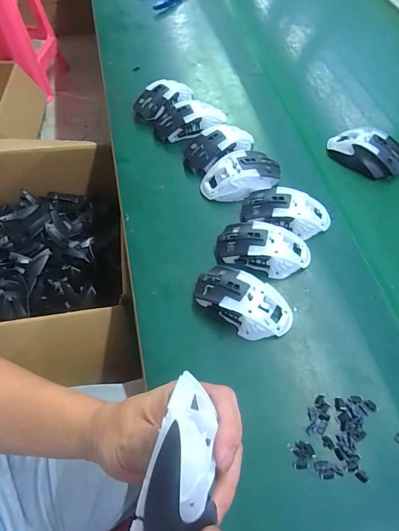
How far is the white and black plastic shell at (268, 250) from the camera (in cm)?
43.4
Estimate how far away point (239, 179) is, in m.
0.476
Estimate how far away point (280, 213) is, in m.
0.444
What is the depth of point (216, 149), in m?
0.509
